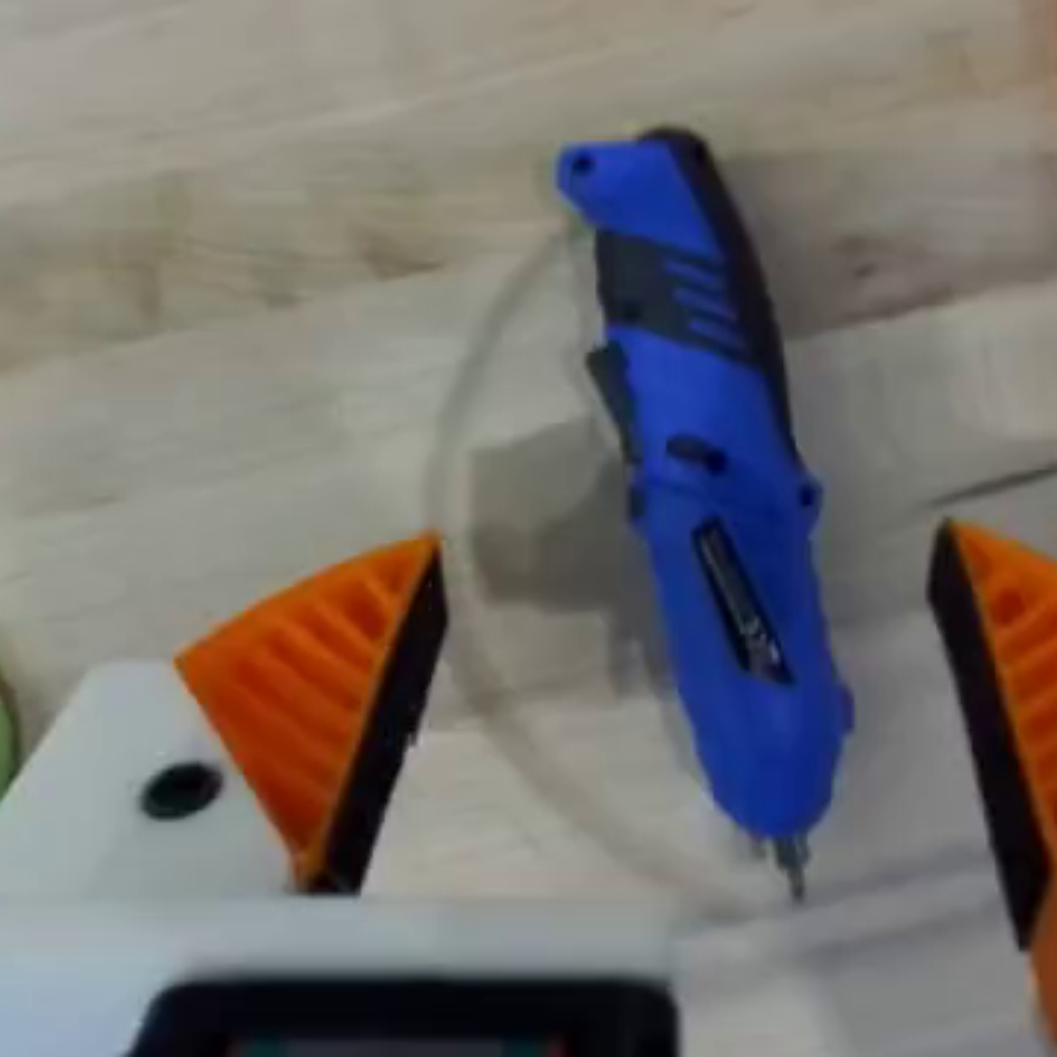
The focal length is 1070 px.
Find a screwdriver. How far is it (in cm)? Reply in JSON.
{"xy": [706, 591], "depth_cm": 30.4}
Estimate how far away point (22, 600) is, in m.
0.340
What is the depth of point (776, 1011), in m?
0.362
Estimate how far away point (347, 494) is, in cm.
33.9
